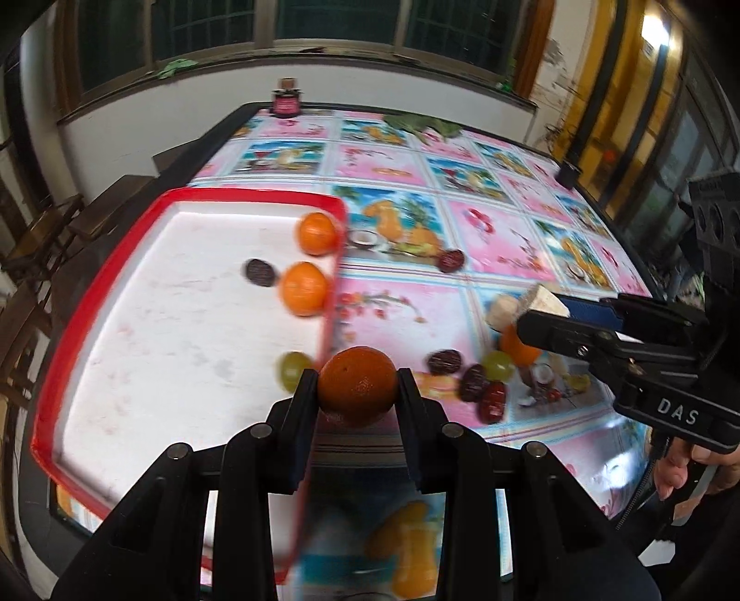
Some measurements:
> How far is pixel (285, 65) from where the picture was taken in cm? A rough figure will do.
Maybe 90 cm.
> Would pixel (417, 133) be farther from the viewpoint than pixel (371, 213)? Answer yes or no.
yes
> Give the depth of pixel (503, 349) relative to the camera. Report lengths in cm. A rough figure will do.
Roughly 20 cm from the viewpoint.
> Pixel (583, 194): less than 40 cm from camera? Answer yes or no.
no
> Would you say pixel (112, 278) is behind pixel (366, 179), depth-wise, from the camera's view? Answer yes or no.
no
